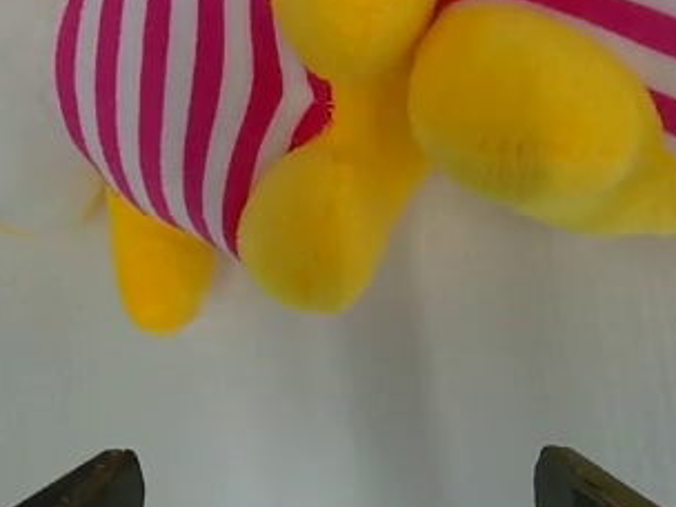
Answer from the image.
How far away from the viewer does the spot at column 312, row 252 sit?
~18.8 cm
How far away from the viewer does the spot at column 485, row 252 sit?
~23.9 cm
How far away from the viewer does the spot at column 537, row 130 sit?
~15.6 cm
